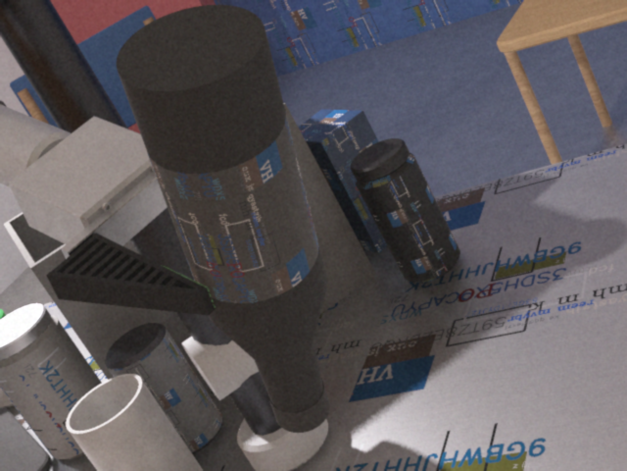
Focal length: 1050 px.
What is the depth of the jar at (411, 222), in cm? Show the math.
Physical size ≈ 15.1 cm
Endpoints: (372, 144), (438, 277)
Apparent size = √((438 - 372)² + (277 - 144)²) = 148 px
Distance from the camera = focal length · physical size / apparent size = 1050 · 15.1 / 148 = 107.1 cm
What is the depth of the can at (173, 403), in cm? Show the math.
Physical size ≈ 13.3 cm
Endpoints: (126, 332), (202, 447)
Apparent size = √((202 - 126)² + (447 - 332)²) = 138 px
Distance from the camera = focal length · physical size / apparent size = 1050 · 13.3 / 138 = 101.2 cm
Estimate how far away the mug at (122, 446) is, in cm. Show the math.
Physical size ≈ 7.5 cm
Endpoints: (94, 465), (165, 417)
Apparent size = √((165 - 94)² + (465 - 417)²) = 86 px
Distance from the camera = focal length · physical size / apparent size = 1050 · 7.5 / 86 = 91.6 cm
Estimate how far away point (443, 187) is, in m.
3.056
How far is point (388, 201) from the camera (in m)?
1.041
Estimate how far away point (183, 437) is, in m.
1.005
